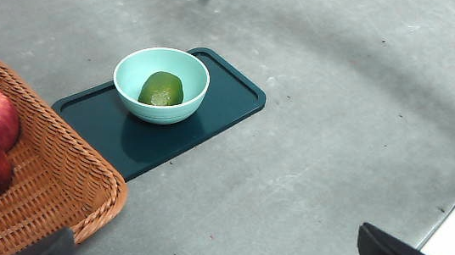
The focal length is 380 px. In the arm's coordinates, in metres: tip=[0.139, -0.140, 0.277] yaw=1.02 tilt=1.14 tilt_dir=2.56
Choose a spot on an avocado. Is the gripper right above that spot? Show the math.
Avocado: pixel (161, 88)
Spot straight below the gripper: below the picture
Error right in the picture ≈ -0.063 m
Error up in the picture ≈ 0.341 m
Picture right, in the arm's axes = (cos(yaw), sin(yaw)) = (cos(1.02), sin(1.02)) = (0.523, 0.852)
Picture up, in the arm's axes = (-sin(yaw), cos(yaw)) = (-0.852, 0.523)
Move = error right · picture right + error up · picture up = -0.063 · (0.523, 0.852) + 0.341 · (-0.852, 0.523) = (-0.323, 0.125) m
Target = tip + move = (0.139, -0.140) + (-0.323, 0.125) = (-0.184, -0.015) m
Distance to move = √((-0.323)² + 0.125²) = 0.346 m
Lined up (within 0.02 m)? 0.346 ≥ 0.02, so no
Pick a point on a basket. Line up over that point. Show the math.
Basket: pixel (51, 185)
Spot straight below the gripper: below the picture
Error right in the picture ≈ -0.171 m
Error up in the picture ≈ 0.204 m
Picture right, in the arm's axes = (cos(yaw), sin(yaw)) = (cos(1.02), sin(1.02)) = (0.523, 0.852)
Picture up, in the arm's axes = (-sin(yaw), cos(yaw)) = (-0.852, 0.523)
Move = error right · picture right + error up · picture up = -0.171 · (0.523, 0.852) + 0.204 · (-0.852, 0.523) = (-0.263, -0.039) m
Target = tip + move = (0.139, -0.140) + (-0.263, -0.039) = (-0.124, -0.179) m
Distance to move = √((-0.263)² + (-0.039)²) = 0.266 m
Already lined up (within 0.02 m)? 0.266 ≥ 0.02, so no
